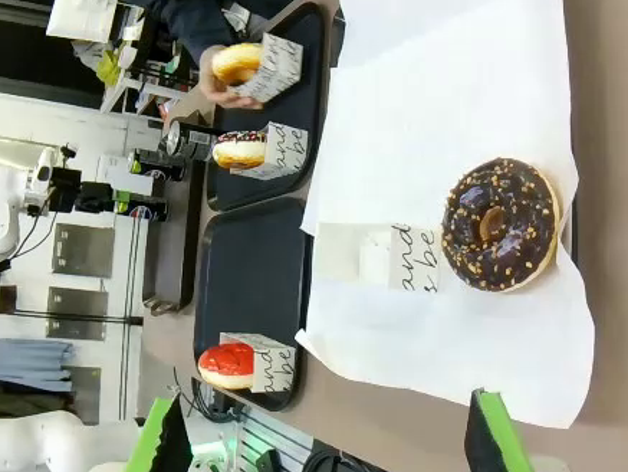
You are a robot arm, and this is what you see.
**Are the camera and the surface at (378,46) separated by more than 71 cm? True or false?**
False.

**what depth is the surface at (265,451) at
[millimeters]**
~918 mm.

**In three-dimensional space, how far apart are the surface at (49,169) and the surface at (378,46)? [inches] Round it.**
~28 in.

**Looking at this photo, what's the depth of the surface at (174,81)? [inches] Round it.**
~88 in.

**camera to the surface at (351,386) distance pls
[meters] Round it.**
~0.51 m.

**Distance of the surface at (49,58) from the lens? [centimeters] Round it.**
~339 cm.

